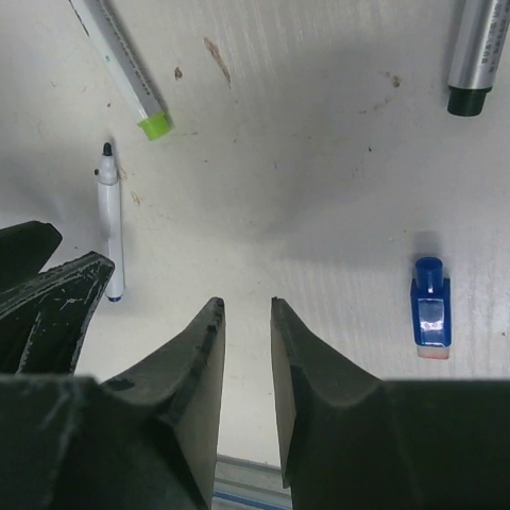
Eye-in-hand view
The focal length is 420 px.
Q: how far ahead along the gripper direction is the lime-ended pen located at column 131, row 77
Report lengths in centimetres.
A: 5.6 cm
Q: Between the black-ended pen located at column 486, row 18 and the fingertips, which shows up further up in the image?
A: the black-ended pen located at column 486, row 18
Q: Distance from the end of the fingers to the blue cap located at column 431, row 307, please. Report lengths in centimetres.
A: 6.4 cm
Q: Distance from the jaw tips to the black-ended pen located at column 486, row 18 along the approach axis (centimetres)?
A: 2.4 cm
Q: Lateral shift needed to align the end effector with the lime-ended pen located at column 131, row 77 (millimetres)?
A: 40 mm to the left
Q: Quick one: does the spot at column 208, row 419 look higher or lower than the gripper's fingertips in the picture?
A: lower
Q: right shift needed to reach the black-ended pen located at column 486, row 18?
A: yes
